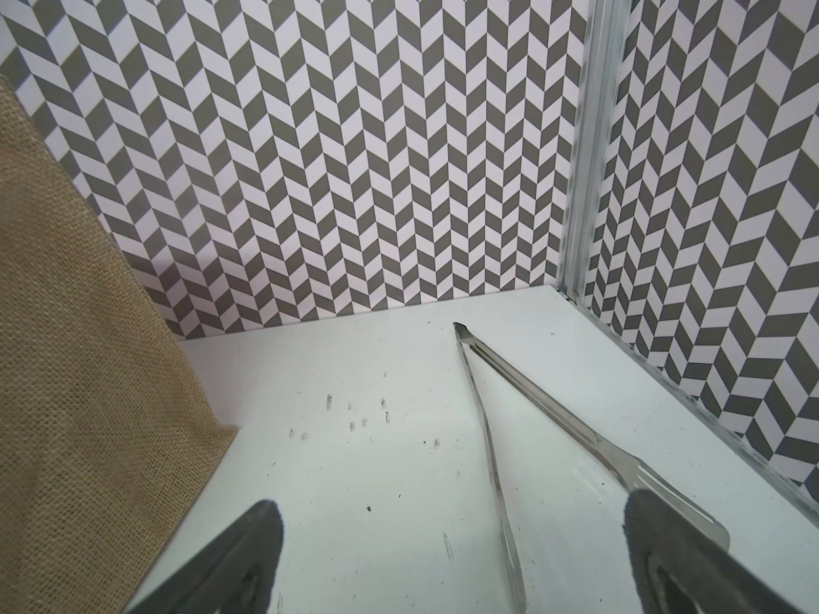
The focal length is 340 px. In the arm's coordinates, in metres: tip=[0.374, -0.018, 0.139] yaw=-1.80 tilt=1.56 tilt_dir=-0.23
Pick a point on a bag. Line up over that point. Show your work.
Bag: at (20, 346)
Spot straight below the gripper: below the image
Gap right in the image: about -0.197 m
Gap up in the image: about 0.078 m
Image right, in the arm's axes = (cos(yaw), sin(yaw)) = (cos(-1.80), sin(-1.80)) = (-0.227, -0.974)
Image up, in the arm's axes = (-sin(yaw), cos(yaw)) = (0.974, -0.227)
Move = gap right * image right + gap up * image up = -0.197 * (-0.227, -0.974) + 0.078 * (0.974, -0.227) = (0.121, 0.174) m
Target = tip + move = (0.374, -0.018) + (0.121, 0.174) = (0.495, 0.156) m
Distance to move = sqrt(0.121^2 + 0.174^2) = 0.212 m
Lined up before moving (within 0.02 m)? 0.212 >= 0.02, so no
